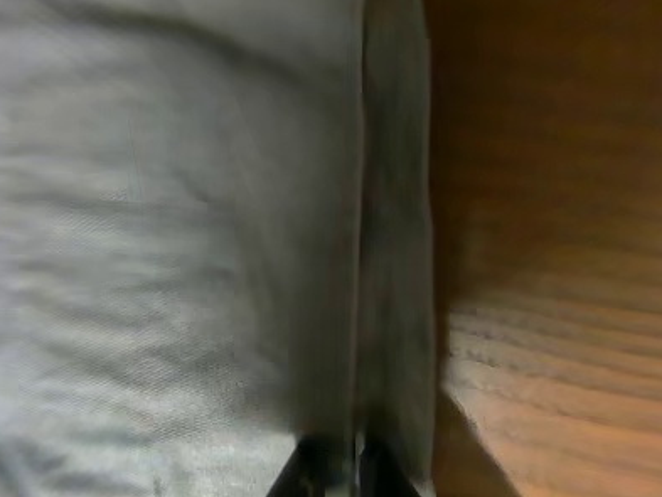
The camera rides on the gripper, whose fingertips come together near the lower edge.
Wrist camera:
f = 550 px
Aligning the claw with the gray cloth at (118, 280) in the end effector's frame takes 0.044 meters left and 0.026 meters up.
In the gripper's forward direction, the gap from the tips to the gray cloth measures 0.029 meters.
